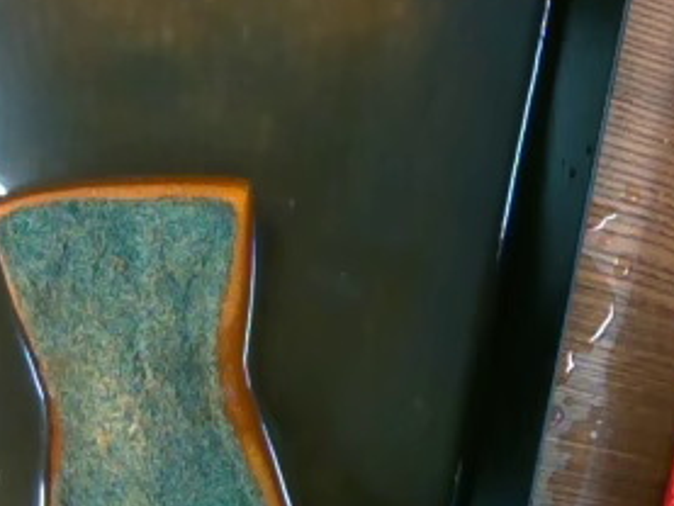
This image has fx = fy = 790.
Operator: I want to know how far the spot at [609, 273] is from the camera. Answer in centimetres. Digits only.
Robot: 21.8
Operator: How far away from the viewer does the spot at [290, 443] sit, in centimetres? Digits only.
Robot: 20.2
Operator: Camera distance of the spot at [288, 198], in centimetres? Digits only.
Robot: 20.0
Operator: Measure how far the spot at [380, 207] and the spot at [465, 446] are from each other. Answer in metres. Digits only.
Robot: 0.067
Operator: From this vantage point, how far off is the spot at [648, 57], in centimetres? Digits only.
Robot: 21.6
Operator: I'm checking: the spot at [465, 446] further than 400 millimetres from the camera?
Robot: no
